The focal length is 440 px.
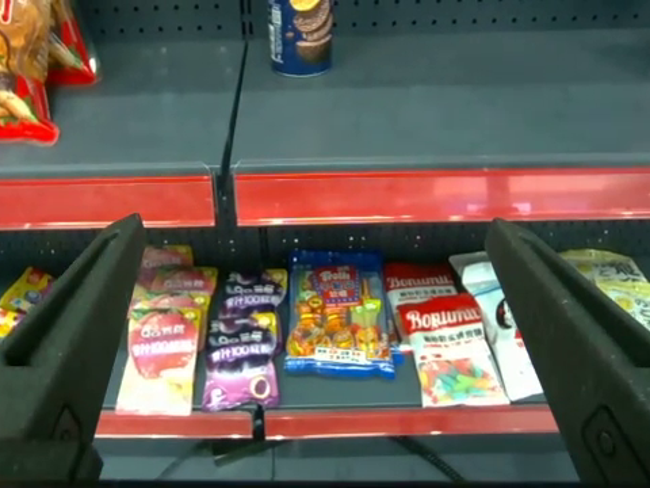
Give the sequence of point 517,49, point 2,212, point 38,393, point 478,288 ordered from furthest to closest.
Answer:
point 478,288, point 517,49, point 2,212, point 38,393

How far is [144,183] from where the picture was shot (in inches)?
13.03

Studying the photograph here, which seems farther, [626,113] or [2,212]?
[626,113]

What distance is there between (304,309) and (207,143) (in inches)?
15.14

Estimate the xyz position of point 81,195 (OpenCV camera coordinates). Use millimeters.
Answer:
(-190, -38, 333)

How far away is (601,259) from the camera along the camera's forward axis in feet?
2.748

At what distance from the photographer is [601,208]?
36.7 cm

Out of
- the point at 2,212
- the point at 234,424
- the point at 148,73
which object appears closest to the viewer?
the point at 2,212

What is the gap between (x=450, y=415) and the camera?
64.3cm

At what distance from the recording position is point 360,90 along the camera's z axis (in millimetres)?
447

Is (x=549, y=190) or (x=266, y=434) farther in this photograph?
(x=266, y=434)

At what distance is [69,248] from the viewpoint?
771 millimetres

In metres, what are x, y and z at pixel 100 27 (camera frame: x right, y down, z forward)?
(-0.279, -0.270, 0.534)

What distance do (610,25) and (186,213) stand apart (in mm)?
574

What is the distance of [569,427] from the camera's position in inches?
3.88

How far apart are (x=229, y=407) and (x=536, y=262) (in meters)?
0.571

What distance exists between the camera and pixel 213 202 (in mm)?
339

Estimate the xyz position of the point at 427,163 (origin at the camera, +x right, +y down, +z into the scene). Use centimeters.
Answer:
(7.7, -6.1, 34.6)

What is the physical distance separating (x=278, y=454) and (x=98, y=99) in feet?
2.680

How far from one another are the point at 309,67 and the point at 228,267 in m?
0.428

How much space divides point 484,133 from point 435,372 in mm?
389

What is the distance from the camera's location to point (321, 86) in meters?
0.451

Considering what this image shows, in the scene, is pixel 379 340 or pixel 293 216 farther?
pixel 379 340
